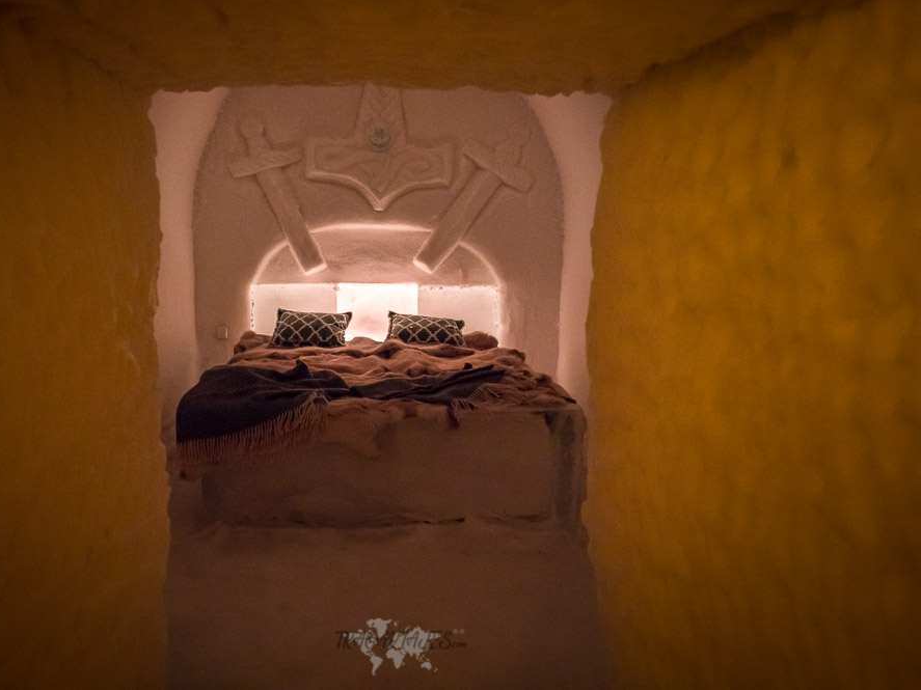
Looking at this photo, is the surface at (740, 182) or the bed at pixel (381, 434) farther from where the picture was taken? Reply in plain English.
Between the surface at (740, 182) and the bed at pixel (381, 434), the more distant from the lens is the bed at pixel (381, 434).
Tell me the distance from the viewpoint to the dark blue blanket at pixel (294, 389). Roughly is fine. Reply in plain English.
In this image, the depth of the dark blue blanket at pixel (294, 389) is roughly 3.5 m.
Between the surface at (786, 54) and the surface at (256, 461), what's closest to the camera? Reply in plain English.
Looking at the surface at (786, 54) and the surface at (256, 461), the camera sits closer to the surface at (786, 54).
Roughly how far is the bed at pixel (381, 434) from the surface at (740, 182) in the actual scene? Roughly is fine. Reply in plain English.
The distance separating the bed at pixel (381, 434) and the surface at (740, 182) is roughly 2.2 m.
